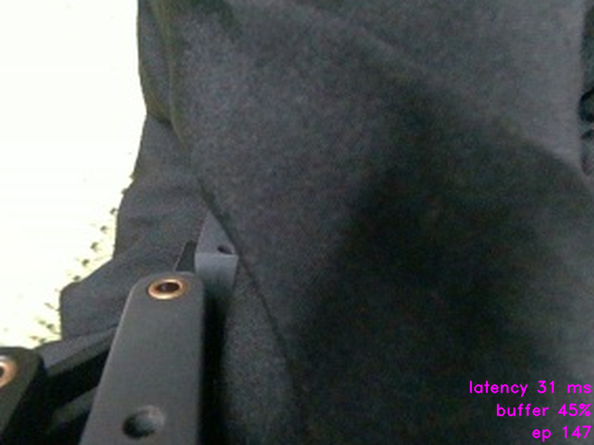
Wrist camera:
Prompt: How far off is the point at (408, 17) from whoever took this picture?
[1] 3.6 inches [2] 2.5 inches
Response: 2

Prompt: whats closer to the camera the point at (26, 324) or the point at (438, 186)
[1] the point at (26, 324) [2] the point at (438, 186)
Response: 2

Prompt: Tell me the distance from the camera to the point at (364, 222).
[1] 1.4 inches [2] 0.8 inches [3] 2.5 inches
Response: 3

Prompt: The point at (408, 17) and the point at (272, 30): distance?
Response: 0.8 inches.

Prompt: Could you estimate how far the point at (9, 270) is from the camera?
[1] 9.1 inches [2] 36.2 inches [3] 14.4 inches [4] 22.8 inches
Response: 1

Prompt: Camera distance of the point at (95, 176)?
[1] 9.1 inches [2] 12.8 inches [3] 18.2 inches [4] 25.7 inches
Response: 1

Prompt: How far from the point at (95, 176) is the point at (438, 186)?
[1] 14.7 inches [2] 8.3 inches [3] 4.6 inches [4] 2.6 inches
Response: 2

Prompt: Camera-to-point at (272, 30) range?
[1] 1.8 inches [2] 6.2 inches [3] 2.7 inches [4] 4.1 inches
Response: 3

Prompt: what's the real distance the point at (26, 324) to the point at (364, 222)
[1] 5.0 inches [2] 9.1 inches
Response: 2

